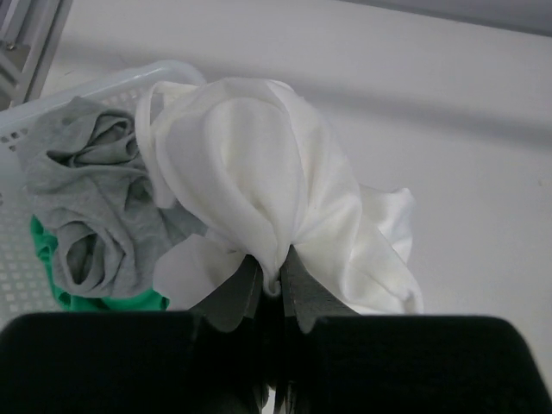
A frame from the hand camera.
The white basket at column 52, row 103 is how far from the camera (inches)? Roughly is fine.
Approximately 13 inches.
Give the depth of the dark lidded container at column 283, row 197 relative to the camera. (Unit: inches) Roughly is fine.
I can't see the dark lidded container here.
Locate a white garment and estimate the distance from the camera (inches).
column 250, row 172, 5 inches
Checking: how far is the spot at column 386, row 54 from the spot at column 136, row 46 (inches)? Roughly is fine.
Approximately 15 inches.
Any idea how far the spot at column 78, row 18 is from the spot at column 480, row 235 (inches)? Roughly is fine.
Approximately 26 inches.
